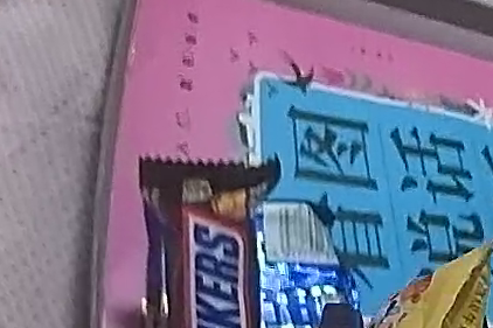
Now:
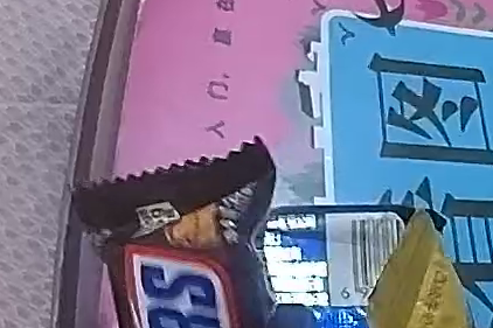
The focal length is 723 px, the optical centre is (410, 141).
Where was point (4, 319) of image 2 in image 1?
[35, 264]
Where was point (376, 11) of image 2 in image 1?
[293, 75]
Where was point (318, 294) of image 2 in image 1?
[265, 253]
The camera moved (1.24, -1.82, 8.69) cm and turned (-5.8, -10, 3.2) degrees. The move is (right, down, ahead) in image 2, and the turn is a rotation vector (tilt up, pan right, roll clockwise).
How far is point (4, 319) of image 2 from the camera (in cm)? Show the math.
Same point in image 1: (35, 264)
Lens distortion: too large to triangulate
Estimated depth ≈ 14.4 cm
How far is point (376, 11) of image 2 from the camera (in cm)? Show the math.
Same point in image 1: (293, 75)
Lens distortion: small
Without the rotation = (293, 75) rotated by (5.8, 10, -3.2) degrees = (414, 5)
Disparity in x = 414 − 376 = 38 px
Pixels from centre = 414 − 410 = 4 px
Depth = (focal length × move right − pixels from centre × move ahead) / disparity = (723 × 1.24 − 4 × 8.69) / 38 = (896.52 − 34.76) / 38 = 861.76 / 38 = 22.7 cm
